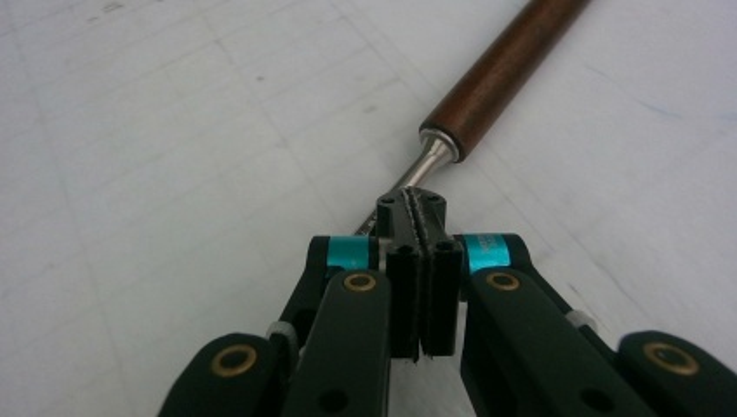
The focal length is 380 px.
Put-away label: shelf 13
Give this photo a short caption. Gripper by a wooden-handled tool
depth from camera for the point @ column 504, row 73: Depth: 0.119 m.
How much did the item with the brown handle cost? The photo can't tell us what it cost.
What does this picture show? A black robot gripper with teal parts is in front of a metal tool with a brown wooden handle, lying on a pale surface.
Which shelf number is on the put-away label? The label says shelf 13.
